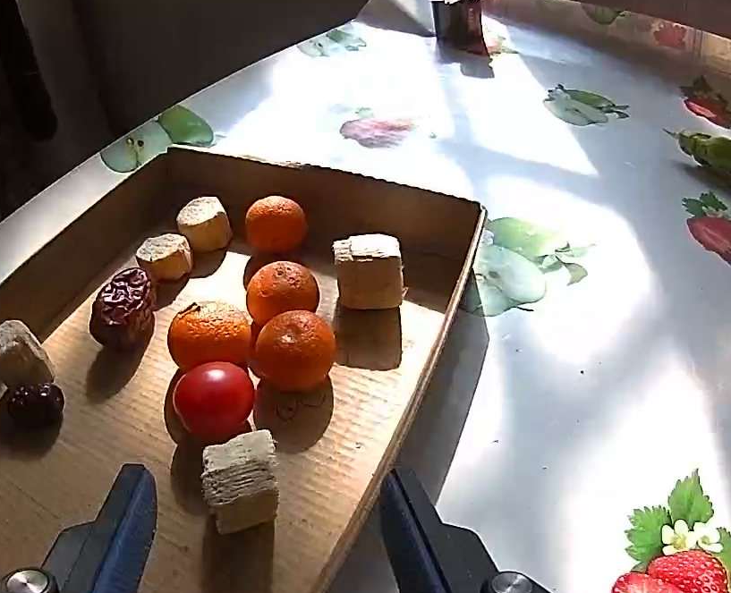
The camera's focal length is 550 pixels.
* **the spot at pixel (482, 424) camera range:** 21.9 centimetres
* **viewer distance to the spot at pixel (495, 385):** 23.4 centimetres
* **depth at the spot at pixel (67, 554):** 7.6 centimetres
